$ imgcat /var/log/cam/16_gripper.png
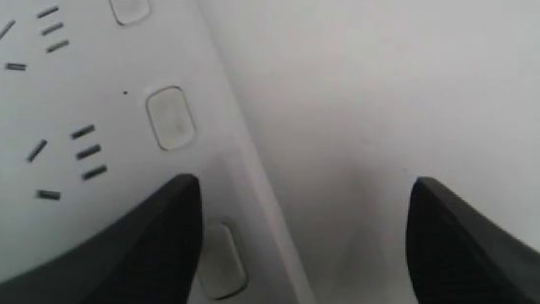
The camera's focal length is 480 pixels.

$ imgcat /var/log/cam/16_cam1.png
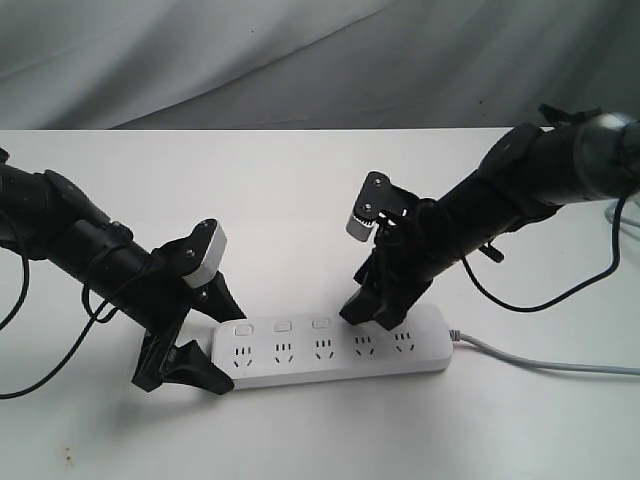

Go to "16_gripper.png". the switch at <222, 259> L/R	Left
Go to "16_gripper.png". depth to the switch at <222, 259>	4.8 in
